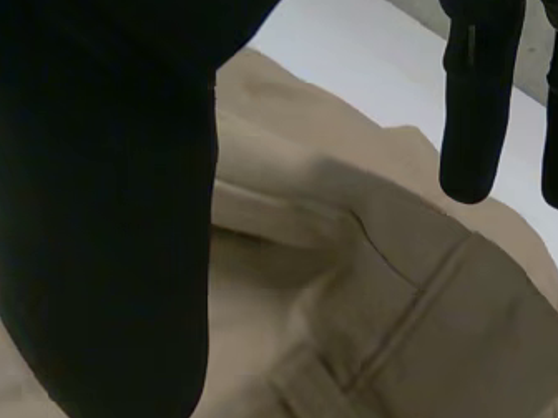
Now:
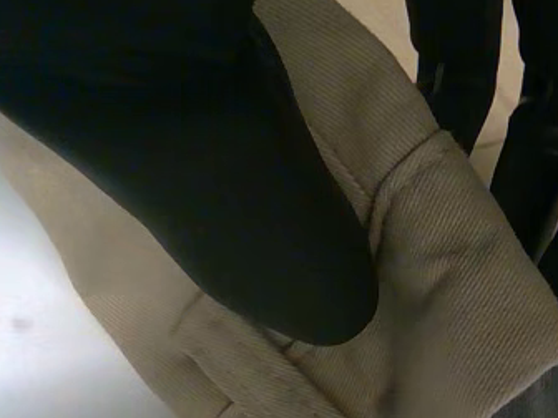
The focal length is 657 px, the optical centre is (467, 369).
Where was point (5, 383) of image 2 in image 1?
out of view
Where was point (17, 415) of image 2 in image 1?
out of view
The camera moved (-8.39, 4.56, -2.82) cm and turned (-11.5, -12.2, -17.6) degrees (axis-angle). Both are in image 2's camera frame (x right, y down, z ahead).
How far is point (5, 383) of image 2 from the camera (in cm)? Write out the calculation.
In image 1: out of view, so can't triangulate
Depth ≈ 12.2 cm
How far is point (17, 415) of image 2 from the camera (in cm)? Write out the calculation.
In image 1: out of view, so can't triangulate
Depth ≈ 12.0 cm
